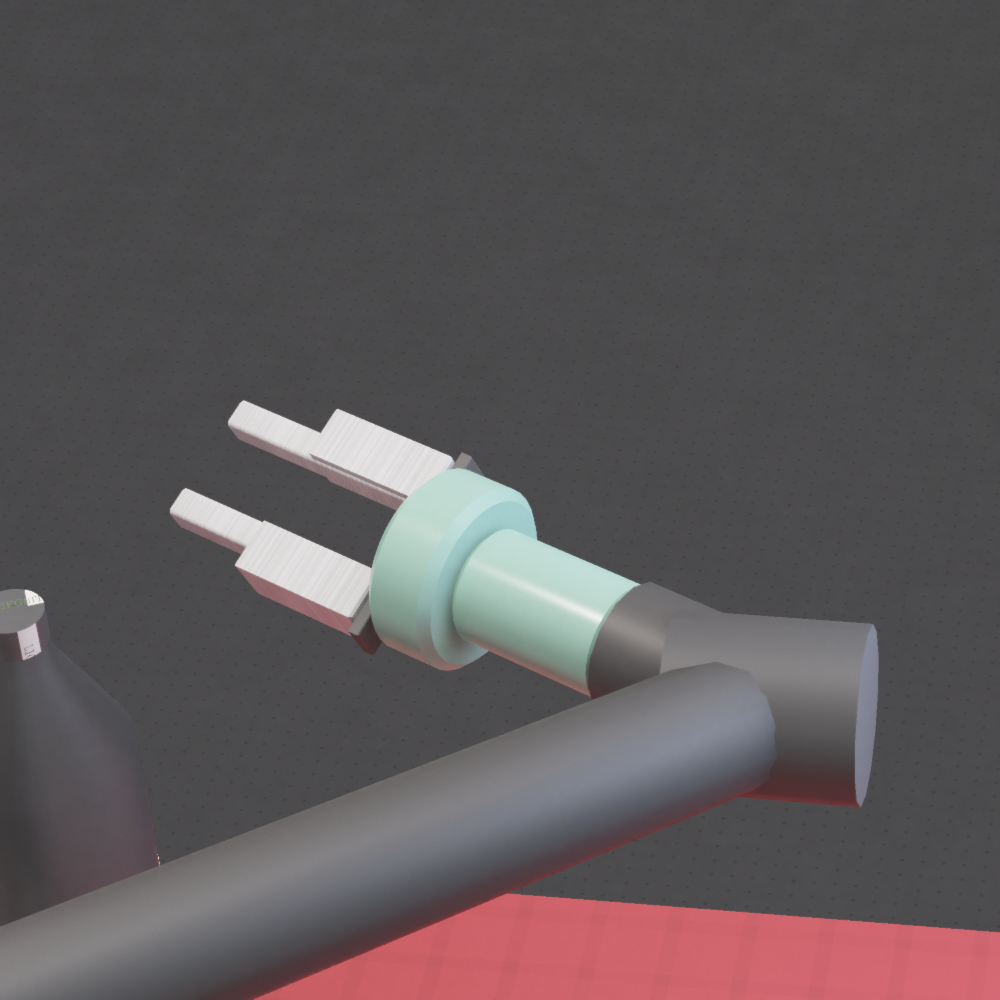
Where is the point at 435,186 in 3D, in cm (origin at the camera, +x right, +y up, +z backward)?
(-6.7, 32.8, -401.6)

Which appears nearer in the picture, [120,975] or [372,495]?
[120,975]

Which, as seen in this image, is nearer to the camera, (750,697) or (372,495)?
(750,697)

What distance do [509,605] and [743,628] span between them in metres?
0.11

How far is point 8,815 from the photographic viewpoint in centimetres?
166.7

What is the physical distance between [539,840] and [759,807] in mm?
1808

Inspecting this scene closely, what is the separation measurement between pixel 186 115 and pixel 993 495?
1.09 metres

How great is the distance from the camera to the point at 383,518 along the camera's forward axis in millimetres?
3579

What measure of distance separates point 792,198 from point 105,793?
2.36 metres

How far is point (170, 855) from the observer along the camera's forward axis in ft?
10.62

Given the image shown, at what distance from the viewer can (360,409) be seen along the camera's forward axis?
3716 mm

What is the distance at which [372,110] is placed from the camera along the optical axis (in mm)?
4143

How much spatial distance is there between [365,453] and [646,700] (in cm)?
22.6

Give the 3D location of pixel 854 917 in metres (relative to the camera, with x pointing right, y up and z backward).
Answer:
(0.288, -0.339, -3.117)

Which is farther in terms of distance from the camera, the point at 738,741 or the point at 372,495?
the point at 372,495

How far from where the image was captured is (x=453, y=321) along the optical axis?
3.82 meters

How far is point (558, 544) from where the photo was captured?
352.8cm

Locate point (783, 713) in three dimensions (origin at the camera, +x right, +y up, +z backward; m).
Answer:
(0.112, -0.084, -1.513)

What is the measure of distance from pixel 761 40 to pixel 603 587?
2.69 metres

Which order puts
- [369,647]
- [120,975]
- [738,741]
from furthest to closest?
[369,647] > [738,741] > [120,975]

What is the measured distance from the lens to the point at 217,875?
4.448 ft

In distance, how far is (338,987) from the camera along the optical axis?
189.6 cm

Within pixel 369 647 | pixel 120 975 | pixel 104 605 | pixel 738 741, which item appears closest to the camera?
pixel 120 975
